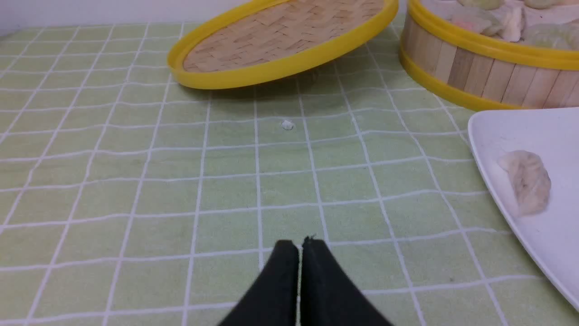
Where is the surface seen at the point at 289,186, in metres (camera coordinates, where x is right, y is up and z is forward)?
(-0.001, -0.015, 0.333)

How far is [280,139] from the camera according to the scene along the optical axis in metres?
0.379

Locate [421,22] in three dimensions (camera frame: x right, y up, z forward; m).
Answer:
(0.133, 0.149, 0.421)

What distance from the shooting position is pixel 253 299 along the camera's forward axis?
8.2 centimetres

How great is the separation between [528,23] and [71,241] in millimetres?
536

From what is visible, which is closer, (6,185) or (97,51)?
(6,185)

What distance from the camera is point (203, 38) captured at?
20.58 inches

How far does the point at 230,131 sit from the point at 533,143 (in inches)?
10.66

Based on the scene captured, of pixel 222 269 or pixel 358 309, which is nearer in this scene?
pixel 358 309

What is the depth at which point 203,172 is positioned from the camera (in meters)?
0.347

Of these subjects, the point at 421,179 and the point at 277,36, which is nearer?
the point at 421,179

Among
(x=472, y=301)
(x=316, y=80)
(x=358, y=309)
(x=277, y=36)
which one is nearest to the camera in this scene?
(x=358, y=309)

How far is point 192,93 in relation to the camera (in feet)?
1.448

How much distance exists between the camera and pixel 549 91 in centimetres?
37.0

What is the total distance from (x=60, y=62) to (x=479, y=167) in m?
0.488

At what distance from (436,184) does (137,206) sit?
23.7cm

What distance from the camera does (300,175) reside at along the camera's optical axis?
34.2 centimetres

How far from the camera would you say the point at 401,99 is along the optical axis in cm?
42.6

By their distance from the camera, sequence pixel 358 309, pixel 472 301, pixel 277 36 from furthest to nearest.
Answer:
pixel 277 36 → pixel 472 301 → pixel 358 309

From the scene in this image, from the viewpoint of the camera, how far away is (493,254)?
10.98 inches

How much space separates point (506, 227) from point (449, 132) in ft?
0.377

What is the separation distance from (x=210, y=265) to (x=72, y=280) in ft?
0.294

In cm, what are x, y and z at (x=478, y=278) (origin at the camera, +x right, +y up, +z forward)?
(12.1, -7.2, 26.7)
